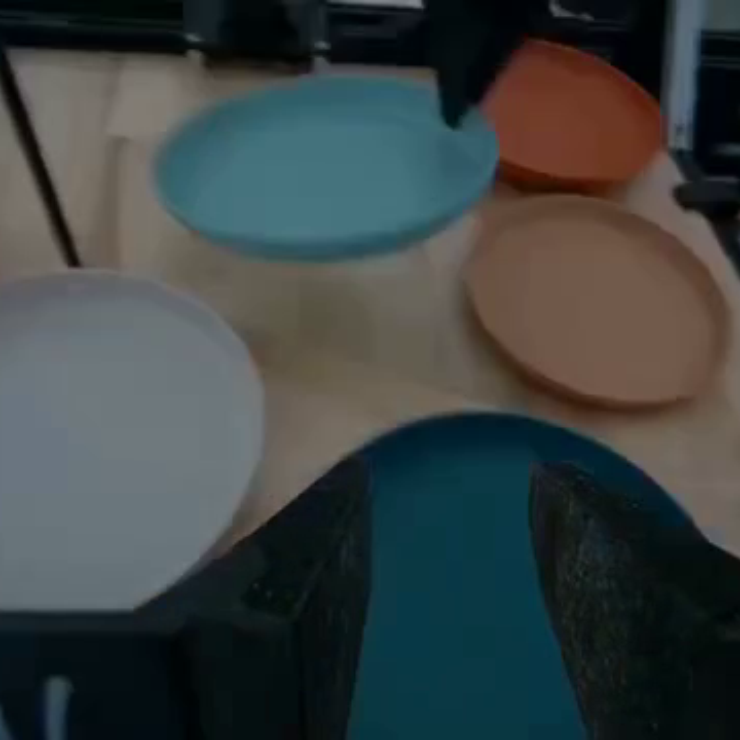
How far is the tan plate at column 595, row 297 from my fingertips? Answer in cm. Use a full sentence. The Euclidean distance from the gripper fingertips to the tan plate at column 595, row 297 is 39.4 centimetres.
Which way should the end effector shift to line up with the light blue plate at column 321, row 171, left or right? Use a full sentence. In the photo, the light blue plate at column 321, row 171 is found to the left of the gripper.
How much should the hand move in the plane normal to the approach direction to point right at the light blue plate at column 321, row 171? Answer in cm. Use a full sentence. The sideways and vertical offset from the gripper's axis to the light blue plate at column 321, row 171 is 5.6 centimetres left and 3.6 centimetres up.
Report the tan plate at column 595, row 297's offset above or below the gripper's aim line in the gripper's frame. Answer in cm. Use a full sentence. The gripper's vertical error to the tan plate at column 595, row 297, expressed in its own frame, is 5.4 centimetres down.
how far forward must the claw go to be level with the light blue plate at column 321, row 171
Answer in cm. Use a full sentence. Counting only the direction the gripper points, the light blue plate at column 321, row 171 is ahead of the jaw tips by 29.8 centimetres.
